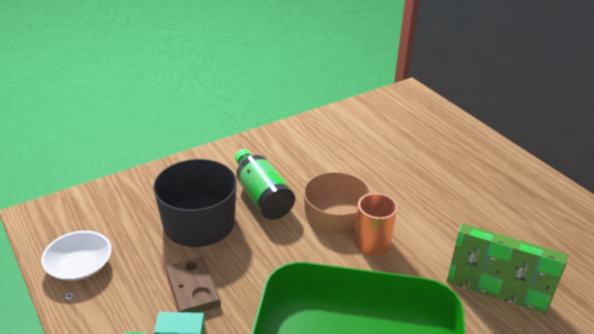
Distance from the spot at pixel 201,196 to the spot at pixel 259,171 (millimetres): 114
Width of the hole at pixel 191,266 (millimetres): 18
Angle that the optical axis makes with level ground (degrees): 37
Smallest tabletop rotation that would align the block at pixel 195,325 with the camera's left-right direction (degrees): 1
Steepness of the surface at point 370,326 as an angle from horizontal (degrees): 0
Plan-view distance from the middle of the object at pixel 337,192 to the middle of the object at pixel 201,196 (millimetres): 232
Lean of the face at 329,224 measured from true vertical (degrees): 6
